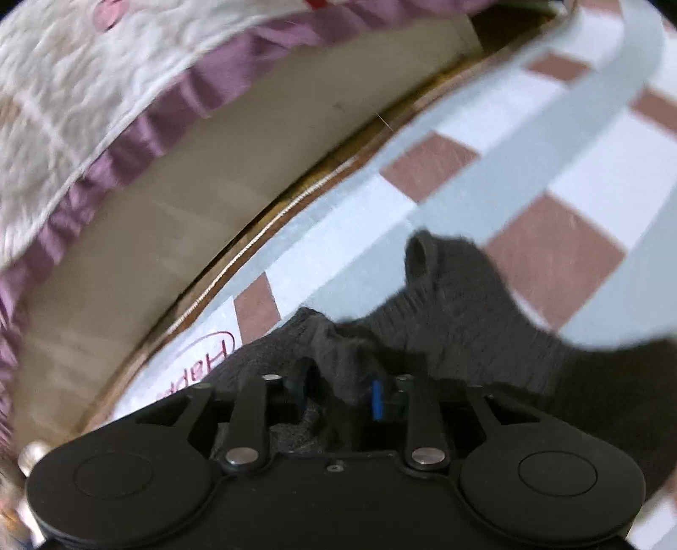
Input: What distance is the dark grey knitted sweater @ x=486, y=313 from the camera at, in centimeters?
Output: 13.8 centimetres
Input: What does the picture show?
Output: A black gripper is over a dark grey knitted garment on a checked brown, white and grey-blue cloth or mat, with a purple-ruffled quilted fabric at the upper left.
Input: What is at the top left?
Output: pale quilted fabric with a purple ruffle
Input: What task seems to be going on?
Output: handling a dark knitted garment
